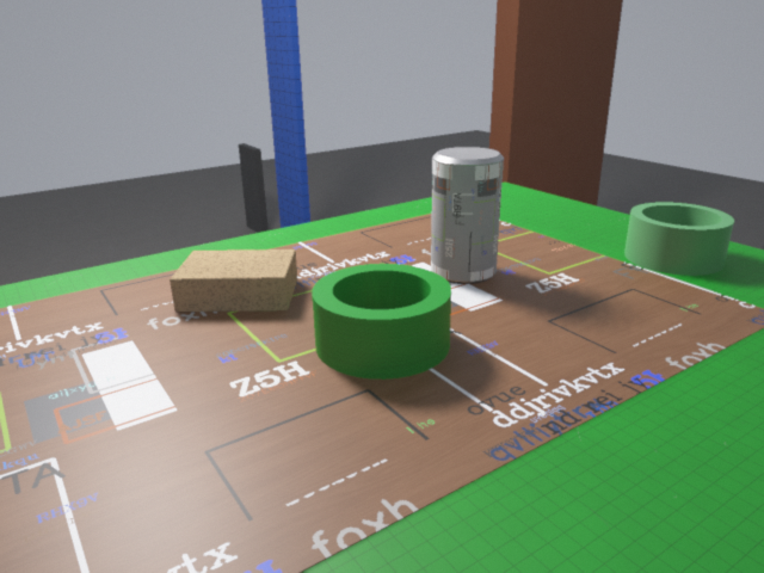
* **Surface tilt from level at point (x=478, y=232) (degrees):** 90
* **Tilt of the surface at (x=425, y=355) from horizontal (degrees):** 90
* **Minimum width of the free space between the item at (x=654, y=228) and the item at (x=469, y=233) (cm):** 15.0
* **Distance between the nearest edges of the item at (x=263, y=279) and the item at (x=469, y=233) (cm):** 13.5
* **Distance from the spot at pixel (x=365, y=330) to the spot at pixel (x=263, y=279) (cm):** 14.8
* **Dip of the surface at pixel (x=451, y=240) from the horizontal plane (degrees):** 90
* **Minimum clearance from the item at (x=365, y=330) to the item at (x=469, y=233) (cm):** 8.2
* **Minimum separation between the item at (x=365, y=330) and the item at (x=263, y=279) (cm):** 5.2
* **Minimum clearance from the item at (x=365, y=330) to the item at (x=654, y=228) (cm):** 25.9
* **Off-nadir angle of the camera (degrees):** 67
